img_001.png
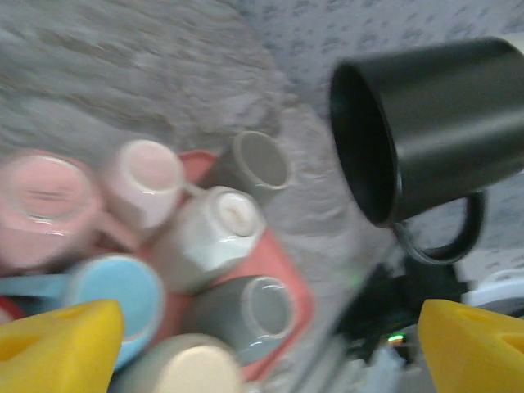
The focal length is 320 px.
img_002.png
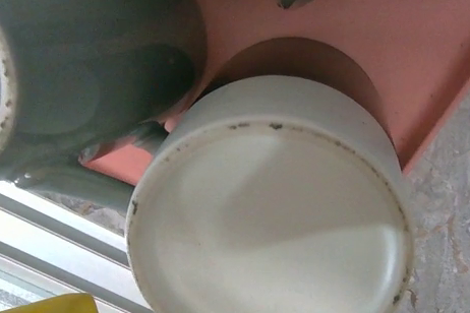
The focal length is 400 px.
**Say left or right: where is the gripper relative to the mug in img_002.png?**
right

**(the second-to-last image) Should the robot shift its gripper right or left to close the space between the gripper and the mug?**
right

